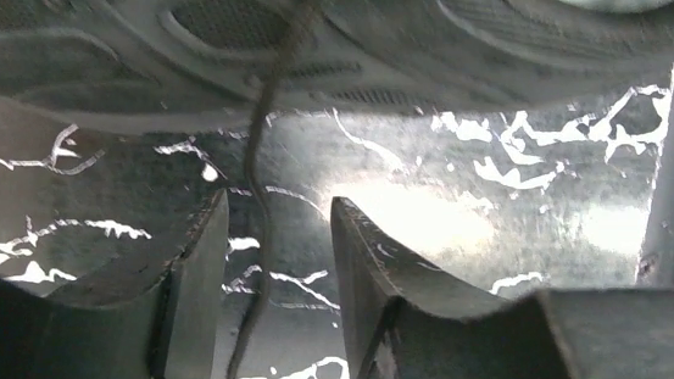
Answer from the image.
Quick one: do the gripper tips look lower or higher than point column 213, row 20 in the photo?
Lower.

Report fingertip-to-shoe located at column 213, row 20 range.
About 65 mm.

